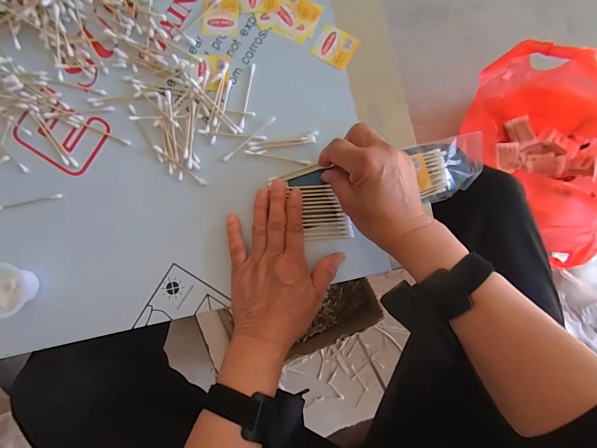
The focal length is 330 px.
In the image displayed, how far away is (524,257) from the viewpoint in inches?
12.37

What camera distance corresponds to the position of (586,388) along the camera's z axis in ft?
0.638

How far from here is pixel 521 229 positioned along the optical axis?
32.1cm

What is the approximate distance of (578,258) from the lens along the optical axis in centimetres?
59.4

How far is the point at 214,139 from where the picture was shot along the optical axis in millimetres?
359

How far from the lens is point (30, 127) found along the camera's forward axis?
14.12 inches

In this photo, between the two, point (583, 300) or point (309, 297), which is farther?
point (583, 300)

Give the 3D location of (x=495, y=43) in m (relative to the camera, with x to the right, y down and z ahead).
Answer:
(0.493, -0.450, 0.821)

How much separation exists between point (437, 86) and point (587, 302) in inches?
23.29

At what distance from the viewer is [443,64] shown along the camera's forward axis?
841mm

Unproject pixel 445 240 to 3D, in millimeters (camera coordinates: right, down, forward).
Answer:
(120, 13, 265)

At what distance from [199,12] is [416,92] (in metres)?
0.668

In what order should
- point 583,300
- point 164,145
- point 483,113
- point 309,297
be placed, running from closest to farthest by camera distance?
point 309,297 → point 164,145 → point 583,300 → point 483,113

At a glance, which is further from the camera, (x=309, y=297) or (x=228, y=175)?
(x=228, y=175)

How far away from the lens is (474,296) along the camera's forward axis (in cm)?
24.2

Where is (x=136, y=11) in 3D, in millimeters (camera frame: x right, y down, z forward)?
(-179, -234, 365)

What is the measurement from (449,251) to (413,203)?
0.170 feet

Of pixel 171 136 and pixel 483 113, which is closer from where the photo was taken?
pixel 171 136

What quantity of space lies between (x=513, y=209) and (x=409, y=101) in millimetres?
624

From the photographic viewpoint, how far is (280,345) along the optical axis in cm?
30.9

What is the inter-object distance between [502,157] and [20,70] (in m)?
0.863

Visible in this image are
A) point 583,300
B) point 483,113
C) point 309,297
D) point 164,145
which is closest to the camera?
point 309,297
